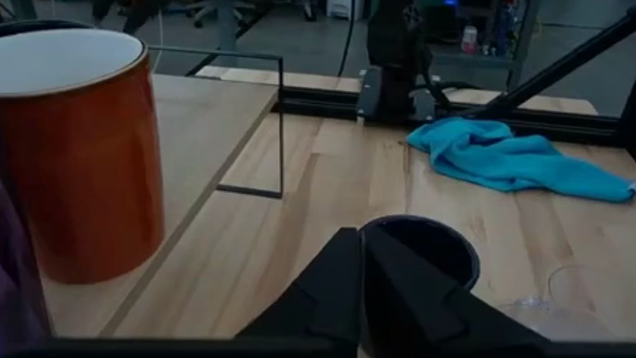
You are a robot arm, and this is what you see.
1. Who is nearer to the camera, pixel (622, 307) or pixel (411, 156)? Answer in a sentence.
Of pixel (622, 307) and pixel (411, 156), the lower depth value goes to pixel (622, 307).
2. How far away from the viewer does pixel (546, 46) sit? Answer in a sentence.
Seen from the camera, pixel (546, 46) lies at a depth of 358 centimeters.
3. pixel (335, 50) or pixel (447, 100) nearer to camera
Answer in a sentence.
Of pixel (335, 50) and pixel (447, 100), the lower depth value goes to pixel (447, 100).
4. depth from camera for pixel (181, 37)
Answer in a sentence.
The depth at pixel (181, 37) is 359 centimeters.
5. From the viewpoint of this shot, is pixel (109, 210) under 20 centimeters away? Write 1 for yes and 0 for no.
0
